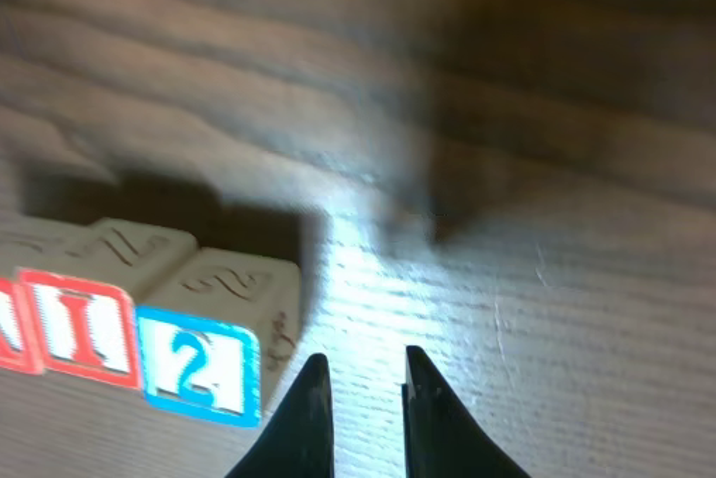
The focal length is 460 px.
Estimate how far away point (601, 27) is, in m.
0.09
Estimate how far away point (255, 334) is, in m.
0.10
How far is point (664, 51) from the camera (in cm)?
8.6
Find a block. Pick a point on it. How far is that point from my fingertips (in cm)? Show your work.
Where the fingertips would meet: at (352, 390), depth ≈ 9.5 cm
Block: at (219, 317), depth ≈ 9.8 cm
Forward = object depth − fingertip depth = 9.8 − 9.5 = 0.3 cm
Right of the fingertips ≈ -2.9 cm
Down from the fingertips ≈ -1.4 cm
Total distance = √(forward² + right² + down²) = √(0.3² + (-2.9)² + (-1.4)²) = 3.2 cm
